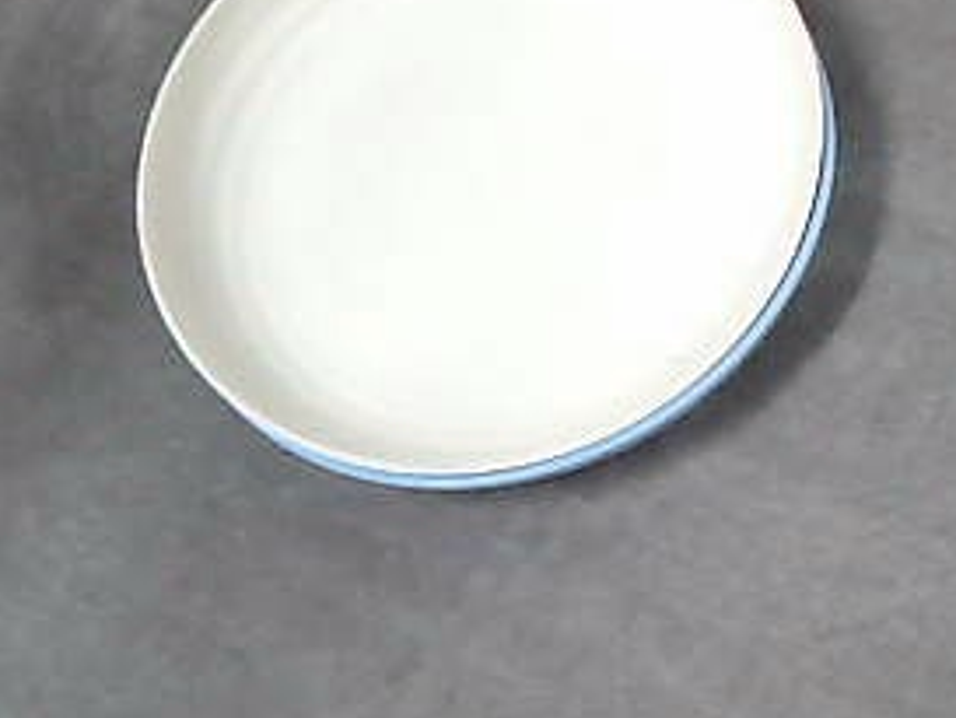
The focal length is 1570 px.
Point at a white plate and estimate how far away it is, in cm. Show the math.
Pixel: (488, 148)
Edge pixels: (170, 328), (796, 15)
Size in pixels = √((796 − 170)² + (328 − 15)²) = 700 px
Actual size ≈ 20.1 cm
Depth = focal length × actual size ÷ size in pixels = 1570 × 20.1 ÷ 700 = 45.1 cm
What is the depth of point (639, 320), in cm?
44.5
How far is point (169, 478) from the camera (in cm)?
47.1
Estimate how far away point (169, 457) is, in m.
0.47
